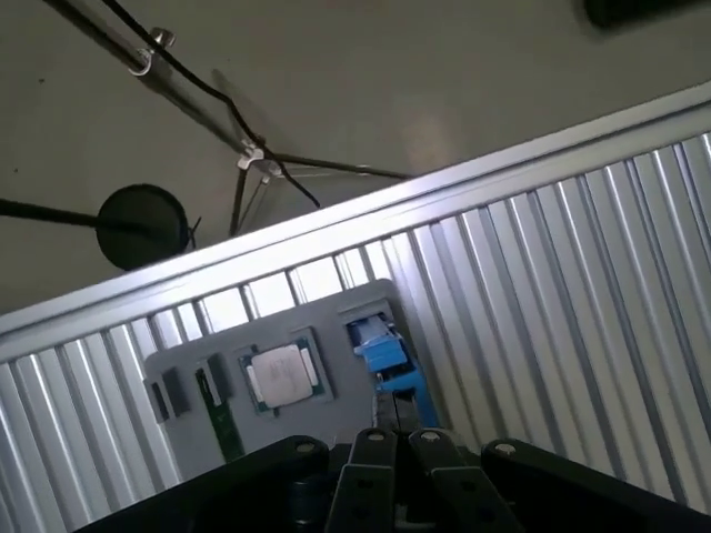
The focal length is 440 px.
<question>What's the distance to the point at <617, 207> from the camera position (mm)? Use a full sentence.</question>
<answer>The point at <617, 207> sits 356 millimetres from the camera.</answer>
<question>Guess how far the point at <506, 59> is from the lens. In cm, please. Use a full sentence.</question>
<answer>The point at <506, 59> has a depth from the camera of 114.3 centimetres.</answer>
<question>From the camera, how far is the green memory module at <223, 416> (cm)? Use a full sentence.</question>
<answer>From where the picture was taken, the green memory module at <223, 416> is about 33.5 centimetres away.</answer>
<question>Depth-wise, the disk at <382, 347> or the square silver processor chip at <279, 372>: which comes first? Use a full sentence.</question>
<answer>Weighing the disk at <382, 347> against the square silver processor chip at <279, 372> for camera distance, the nearer is the disk.</answer>
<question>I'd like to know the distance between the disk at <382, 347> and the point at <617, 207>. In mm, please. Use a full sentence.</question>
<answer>The distance of the disk at <382, 347> from the point at <617, 207> is about 264 millimetres.</answer>
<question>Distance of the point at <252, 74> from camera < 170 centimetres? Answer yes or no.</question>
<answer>Yes.</answer>
